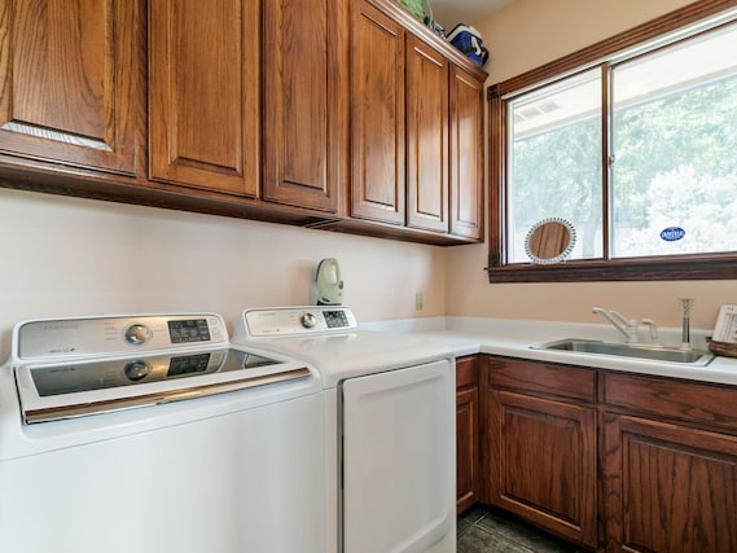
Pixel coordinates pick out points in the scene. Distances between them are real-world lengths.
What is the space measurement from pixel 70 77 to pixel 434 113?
5.37 ft

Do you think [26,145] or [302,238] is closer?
[26,145]

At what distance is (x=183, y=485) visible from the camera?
2.45 ft

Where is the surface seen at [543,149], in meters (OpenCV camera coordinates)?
(1.05, -0.76, 2.36)

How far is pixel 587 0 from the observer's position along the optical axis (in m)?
2.11

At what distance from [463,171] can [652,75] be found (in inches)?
39.3

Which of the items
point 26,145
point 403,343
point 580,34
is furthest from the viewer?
point 580,34

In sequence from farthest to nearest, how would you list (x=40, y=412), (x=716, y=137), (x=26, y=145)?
(x=716, y=137) > (x=26, y=145) > (x=40, y=412)

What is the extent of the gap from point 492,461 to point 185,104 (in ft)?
6.47

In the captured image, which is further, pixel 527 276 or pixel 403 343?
pixel 527 276

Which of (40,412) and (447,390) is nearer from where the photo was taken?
(40,412)

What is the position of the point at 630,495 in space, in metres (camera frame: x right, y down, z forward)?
(0.97, 0.82, 1.48)

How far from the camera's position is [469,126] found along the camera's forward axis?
2.38 m

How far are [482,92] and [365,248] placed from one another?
1299 millimetres

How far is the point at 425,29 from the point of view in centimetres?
201

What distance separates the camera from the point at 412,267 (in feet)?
7.98

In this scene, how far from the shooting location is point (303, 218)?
172 cm

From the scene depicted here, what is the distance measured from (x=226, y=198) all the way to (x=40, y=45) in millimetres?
603

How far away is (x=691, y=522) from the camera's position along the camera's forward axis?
136cm

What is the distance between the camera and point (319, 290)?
1.82 meters

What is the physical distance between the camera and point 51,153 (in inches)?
38.7

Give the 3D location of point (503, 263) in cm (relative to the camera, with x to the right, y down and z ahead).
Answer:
(83, -8, 242)

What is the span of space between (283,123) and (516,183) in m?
1.60
